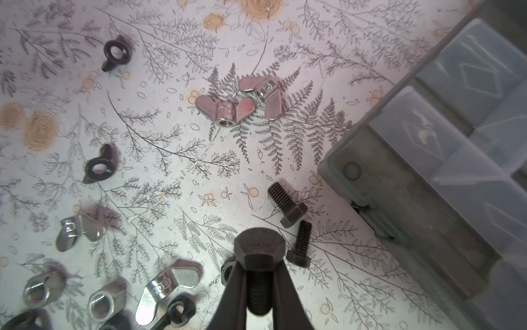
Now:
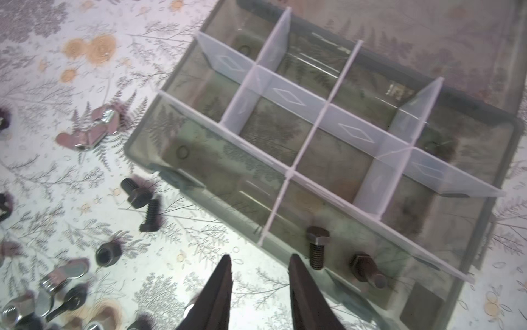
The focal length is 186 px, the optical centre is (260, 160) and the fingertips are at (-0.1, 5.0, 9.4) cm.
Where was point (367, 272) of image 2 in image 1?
out of view
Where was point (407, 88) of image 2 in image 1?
out of view
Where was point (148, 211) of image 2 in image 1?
[299, 236]
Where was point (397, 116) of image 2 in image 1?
out of view
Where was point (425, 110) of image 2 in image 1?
out of view
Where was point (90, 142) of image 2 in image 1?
[237, 118]
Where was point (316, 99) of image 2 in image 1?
out of view
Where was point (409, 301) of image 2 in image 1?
out of view
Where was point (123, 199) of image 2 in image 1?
[261, 205]
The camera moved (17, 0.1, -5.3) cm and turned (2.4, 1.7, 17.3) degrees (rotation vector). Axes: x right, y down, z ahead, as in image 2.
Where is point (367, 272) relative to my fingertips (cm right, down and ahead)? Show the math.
In image 1: out of view, so can't triangulate
Depth ≈ 16.2 cm
Right of the camera ≈ 9.3 cm
Down from the camera ≈ 9.2 cm
Offset = (right, down, depth) − fingertips = (9.3, 9.2, 16.2) − (-0.1, 5.0, 9.4) = (9.4, 4.2, 6.8) cm
If I closed now, would that point be between the fingertips? no
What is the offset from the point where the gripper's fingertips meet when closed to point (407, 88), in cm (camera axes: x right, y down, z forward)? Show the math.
In image 1: out of view, so can't triangulate
Depth ≈ 18.2 cm
Right of the camera ≈ 14.4 cm
Down from the camera ≈ -6.7 cm
Offset = (right, down, depth) − fingertips = (14.4, -6.7, 18.2) − (-0.1, 5.0, 9.4) = (14.5, -11.7, 8.8) cm
If I closed now, would that point be between the fingertips? no
